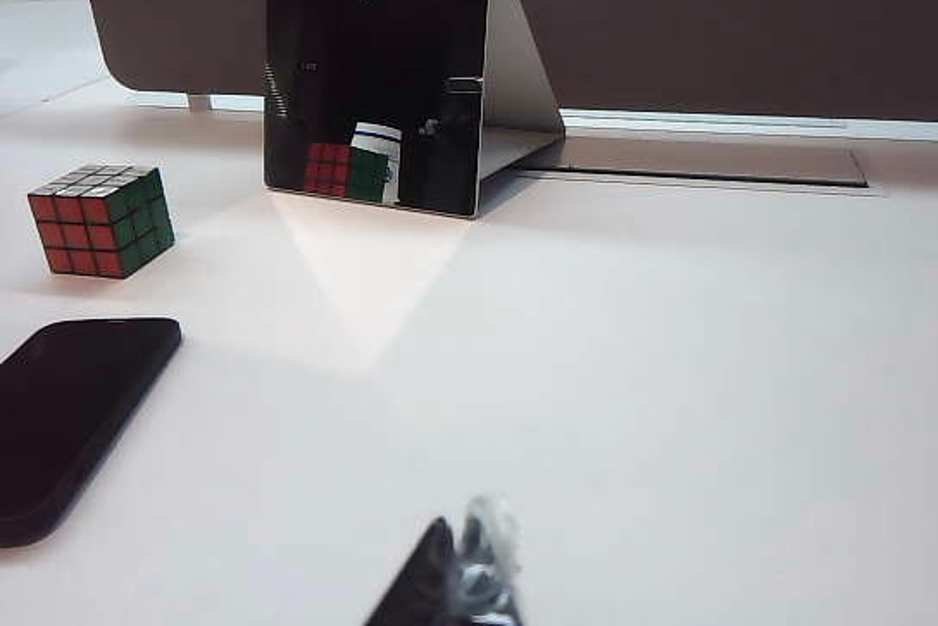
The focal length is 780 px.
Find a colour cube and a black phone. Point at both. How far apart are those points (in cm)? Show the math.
Colour cube: pixel (100, 216), depth ≈ 50.0 cm
Black phone: pixel (54, 406), depth ≈ 37.8 cm
Gap in the image plane ≈ 10.2 cm
Depth gap = 50.0 - 37.8 = 12.2 cm
Total distance = √(gap in the image plane² + depth gap²) = √(10.2² + 12.2²) = 15.9 cm
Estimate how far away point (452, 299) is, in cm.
48.9
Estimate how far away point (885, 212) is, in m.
0.600
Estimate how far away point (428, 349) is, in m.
0.437
